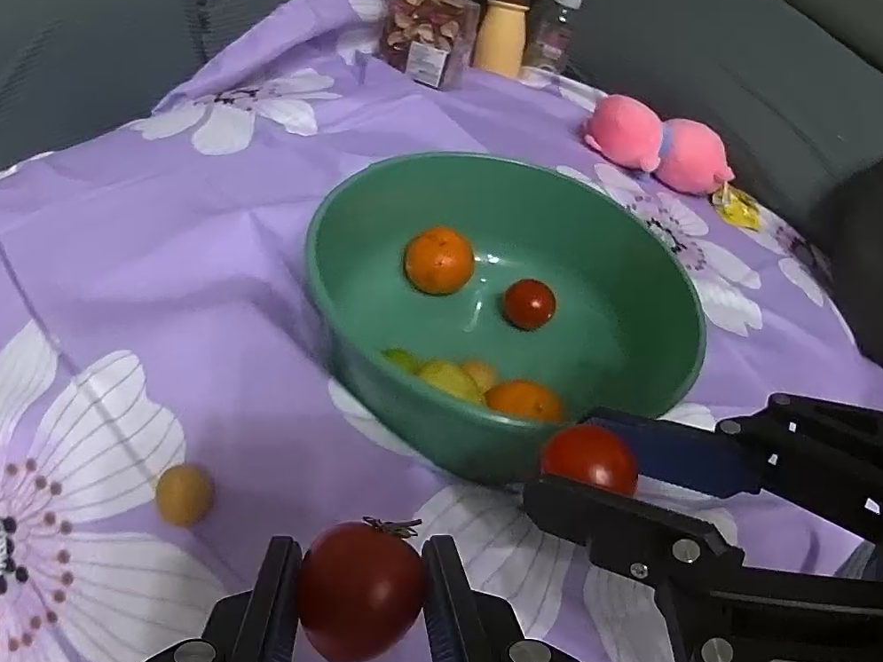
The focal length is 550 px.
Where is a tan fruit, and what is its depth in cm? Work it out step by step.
Pixel: (185, 497)
Edges: (185, 464), (185, 528)
Span in pixels = 528 − 464 = 64 px
True span ≈ 2.8 cm
Distance = focal length × true span ÷ span in pixels = 550 × 2.8 ÷ 64 = 24.1 cm
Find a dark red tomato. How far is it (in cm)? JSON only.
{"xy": [360, 593], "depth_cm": 10.3}
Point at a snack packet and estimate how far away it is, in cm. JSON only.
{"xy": [429, 29], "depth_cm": 50.7}
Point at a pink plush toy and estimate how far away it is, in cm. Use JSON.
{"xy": [658, 145], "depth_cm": 48.9}
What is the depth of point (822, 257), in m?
0.501
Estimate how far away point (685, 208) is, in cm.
49.9
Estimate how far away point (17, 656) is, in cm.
18.8
